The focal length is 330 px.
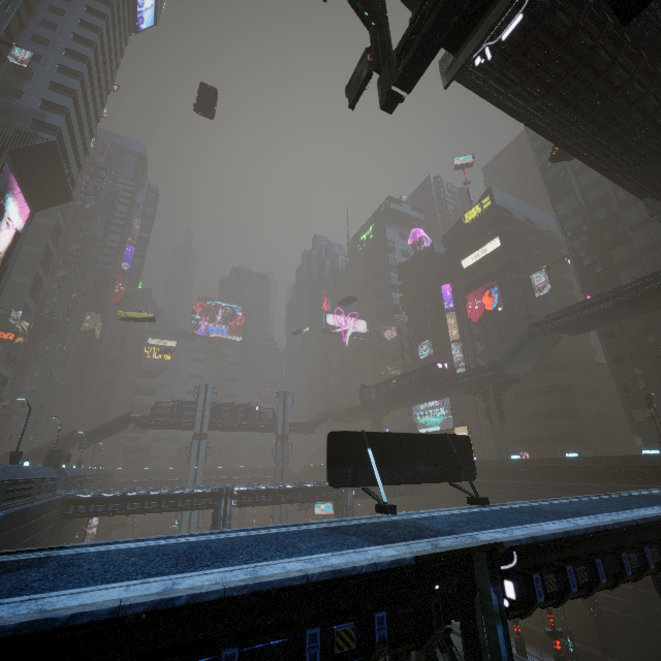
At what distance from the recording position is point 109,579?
5078 millimetres

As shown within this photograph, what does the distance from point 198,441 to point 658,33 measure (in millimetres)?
60521

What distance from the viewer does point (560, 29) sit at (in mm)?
11820

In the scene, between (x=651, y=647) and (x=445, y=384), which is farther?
(x=445, y=384)

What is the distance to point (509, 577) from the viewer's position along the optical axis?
7914 millimetres

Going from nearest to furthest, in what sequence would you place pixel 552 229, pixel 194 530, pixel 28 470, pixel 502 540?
pixel 502 540
pixel 28 470
pixel 194 530
pixel 552 229

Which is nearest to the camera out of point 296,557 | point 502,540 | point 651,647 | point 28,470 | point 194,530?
point 296,557

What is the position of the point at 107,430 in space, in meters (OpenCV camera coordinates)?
(-33.61, 15.05, 49.91)

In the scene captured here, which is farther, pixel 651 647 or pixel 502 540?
pixel 651 647

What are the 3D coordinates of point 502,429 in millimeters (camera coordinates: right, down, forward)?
(20959, 12021, 40281)

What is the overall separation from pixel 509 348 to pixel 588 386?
17.7 metres

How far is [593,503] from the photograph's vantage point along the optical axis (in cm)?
1317

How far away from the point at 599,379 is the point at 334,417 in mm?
46100

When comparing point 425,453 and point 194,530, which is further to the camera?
point 194,530

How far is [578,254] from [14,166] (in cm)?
6330

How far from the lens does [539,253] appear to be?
56594 millimetres

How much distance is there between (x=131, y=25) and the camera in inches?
2127

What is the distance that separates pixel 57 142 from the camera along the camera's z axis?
34.6 m

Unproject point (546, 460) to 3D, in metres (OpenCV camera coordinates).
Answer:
(20.97, 12.56, 32.03)

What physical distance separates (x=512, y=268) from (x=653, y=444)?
2737 cm

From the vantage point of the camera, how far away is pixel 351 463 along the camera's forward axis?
12891 mm

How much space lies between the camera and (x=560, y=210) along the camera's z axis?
144 ft

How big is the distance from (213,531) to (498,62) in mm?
18937
